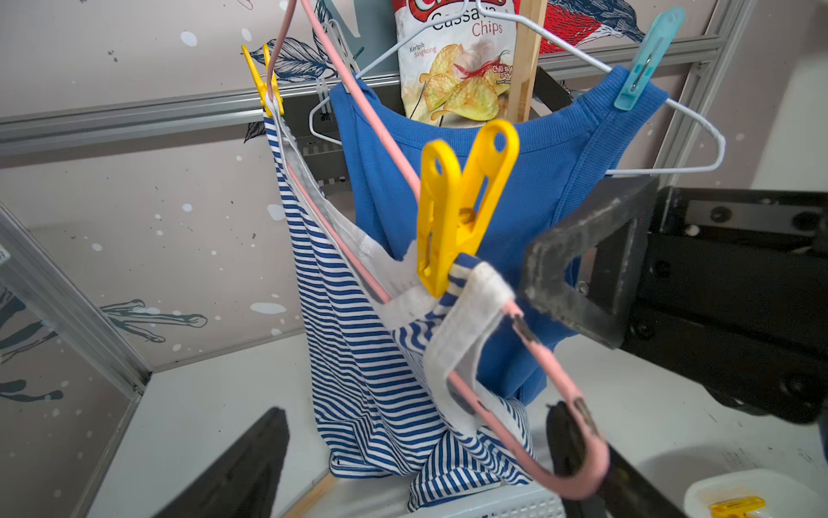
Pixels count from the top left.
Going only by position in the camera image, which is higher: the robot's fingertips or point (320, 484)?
The robot's fingertips.
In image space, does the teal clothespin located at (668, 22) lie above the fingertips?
Yes.
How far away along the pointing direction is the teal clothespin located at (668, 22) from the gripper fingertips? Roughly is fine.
16 cm.
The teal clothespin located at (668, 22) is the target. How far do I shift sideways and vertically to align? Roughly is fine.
16 cm right / 13 cm up.
